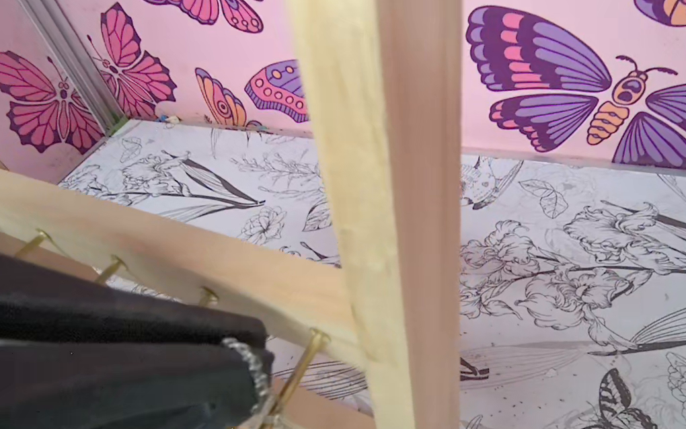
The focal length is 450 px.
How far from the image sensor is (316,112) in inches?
2.74

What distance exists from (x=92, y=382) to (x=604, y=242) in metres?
0.470

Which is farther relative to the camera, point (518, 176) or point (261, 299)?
point (518, 176)

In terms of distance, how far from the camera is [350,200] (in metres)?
0.077

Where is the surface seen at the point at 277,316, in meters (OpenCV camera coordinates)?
(-0.018, 0.027, 0.126)

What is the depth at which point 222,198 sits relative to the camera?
618mm

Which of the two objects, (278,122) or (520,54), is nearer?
(520,54)

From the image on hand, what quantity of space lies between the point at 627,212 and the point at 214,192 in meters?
0.501

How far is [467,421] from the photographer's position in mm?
344

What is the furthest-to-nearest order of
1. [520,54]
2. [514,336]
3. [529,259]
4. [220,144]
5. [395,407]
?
1. [220,144]
2. [520,54]
3. [529,259]
4. [514,336]
5. [395,407]

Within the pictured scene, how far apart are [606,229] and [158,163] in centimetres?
60.3

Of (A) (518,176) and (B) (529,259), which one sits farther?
(A) (518,176)

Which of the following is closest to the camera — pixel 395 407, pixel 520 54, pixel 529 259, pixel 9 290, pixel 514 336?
pixel 9 290

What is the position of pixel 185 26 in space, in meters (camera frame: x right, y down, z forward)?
(-0.215, -0.241, 0.691)

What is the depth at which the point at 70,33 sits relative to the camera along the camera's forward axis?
0.783 m

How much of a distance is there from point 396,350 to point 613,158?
0.545 metres

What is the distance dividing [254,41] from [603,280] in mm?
519

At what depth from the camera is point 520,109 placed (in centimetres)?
54.7

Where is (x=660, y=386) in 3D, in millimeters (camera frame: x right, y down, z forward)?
(254, 128, 326)

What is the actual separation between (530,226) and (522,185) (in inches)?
2.53

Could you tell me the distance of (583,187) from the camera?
49.4 cm

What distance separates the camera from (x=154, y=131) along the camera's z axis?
0.776 m

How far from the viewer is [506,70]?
529 millimetres
